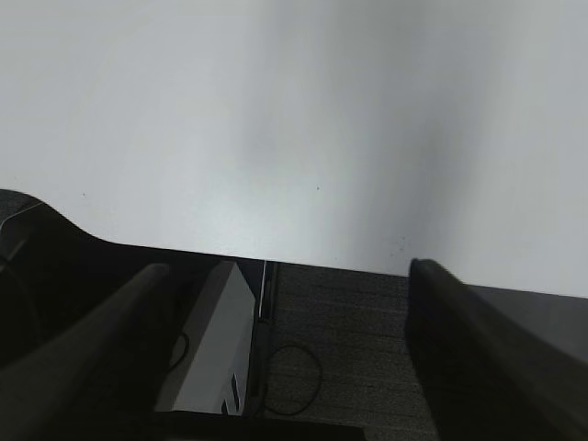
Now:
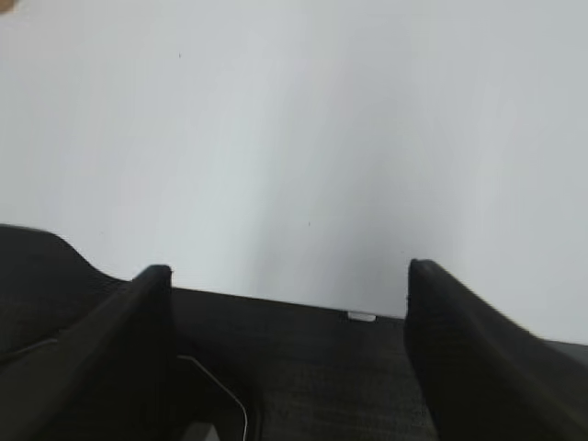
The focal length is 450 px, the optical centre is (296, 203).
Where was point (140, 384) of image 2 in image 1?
on the gripper
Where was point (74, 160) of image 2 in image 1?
[34, 108]
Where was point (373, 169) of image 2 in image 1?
[401, 114]
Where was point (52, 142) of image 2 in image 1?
[3, 85]
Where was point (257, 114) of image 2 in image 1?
[254, 40]
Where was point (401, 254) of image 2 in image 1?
[424, 215]
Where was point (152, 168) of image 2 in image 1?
[129, 117]
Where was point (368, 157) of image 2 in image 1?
[396, 98]
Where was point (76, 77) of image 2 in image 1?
out of view
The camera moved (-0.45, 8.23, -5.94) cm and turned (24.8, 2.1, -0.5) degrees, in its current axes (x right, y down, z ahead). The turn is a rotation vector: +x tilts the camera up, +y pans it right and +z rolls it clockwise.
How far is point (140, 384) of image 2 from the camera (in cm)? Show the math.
In image 1: it moves with the camera, so can't triangulate
Estimated depth ≈ 9.8 cm
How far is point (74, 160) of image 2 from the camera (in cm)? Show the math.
In image 1: (34, 108)
Lens distortion: small
With the camera's turn undone = (34, 108) rotated by (-24.8, -2.1, 0.5) degrees = (11, 304)
Disparity in y = 304 - 160 = 144 px
Pixels from centre = 304 - 203 = 101 px
Depth = (focal length × move down - pixels from centre × move ahead) / disparity = (450 × 8.23 - 101 × (-5.94)) / 144 = (3703.5 - (-599.94)) / 144 = 4303.44 / 144 = 29.9 cm
